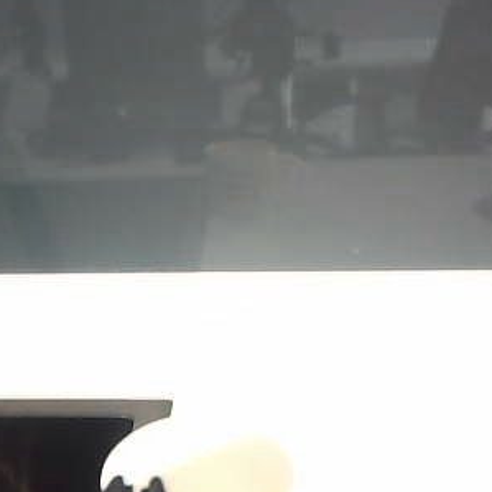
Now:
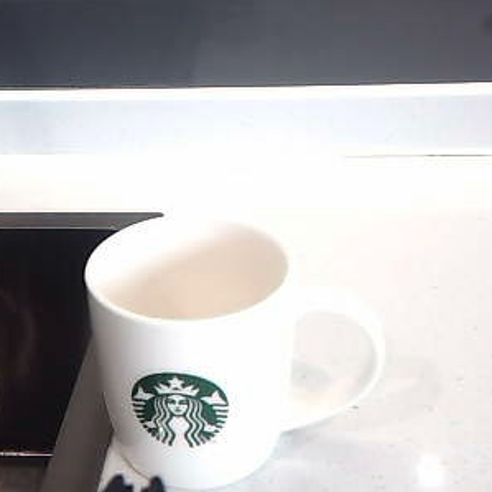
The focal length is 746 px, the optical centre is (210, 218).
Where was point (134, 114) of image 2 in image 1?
[145, 299]
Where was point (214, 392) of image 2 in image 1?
out of view
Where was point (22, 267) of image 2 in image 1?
[33, 456]
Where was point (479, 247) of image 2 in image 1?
[481, 440]
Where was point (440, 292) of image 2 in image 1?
[445, 488]
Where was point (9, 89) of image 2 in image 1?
[28, 275]
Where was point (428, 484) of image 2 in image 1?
out of view
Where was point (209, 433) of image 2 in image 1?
out of view
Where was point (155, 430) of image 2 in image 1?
out of view
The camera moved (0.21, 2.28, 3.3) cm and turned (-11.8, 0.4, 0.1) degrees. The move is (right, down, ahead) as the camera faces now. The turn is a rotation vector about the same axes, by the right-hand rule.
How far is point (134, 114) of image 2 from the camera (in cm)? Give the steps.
Match in image 1: (145, 299)
Lens distortion: small
Without the rotation = (145, 299) rotated by (11.8, -0.4, -0.1) degrees = (140, 145)
Shift in y = 145 - 114 = 31 px
Pixels from centre = 145 - 218 = -73 px
Depth = (focal length * move down - pixels from centre * move ahead) / shift = (746 * 2.28 - (-73) * 3.3) / 31 = (1700.88 - (-240.9)) / 31 = 1941.78 / 31 = 62.6 cm
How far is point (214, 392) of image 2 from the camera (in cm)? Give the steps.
Match in image 1: out of view, so can't triangulate
Estimated depth: about 28.6 cm
